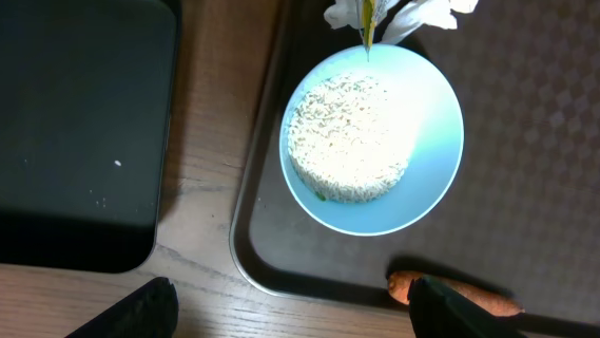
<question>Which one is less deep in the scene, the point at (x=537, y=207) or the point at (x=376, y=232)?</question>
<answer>the point at (x=376, y=232)</answer>
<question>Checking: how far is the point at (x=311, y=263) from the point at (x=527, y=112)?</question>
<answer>around 21.4 centimeters</answer>
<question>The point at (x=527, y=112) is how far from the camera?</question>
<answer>around 28.1 centimeters</answer>
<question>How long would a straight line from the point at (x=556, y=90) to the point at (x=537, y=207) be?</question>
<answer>around 9.8 centimeters</answer>
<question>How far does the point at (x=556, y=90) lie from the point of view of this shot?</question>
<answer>around 28.2 centimeters</answer>
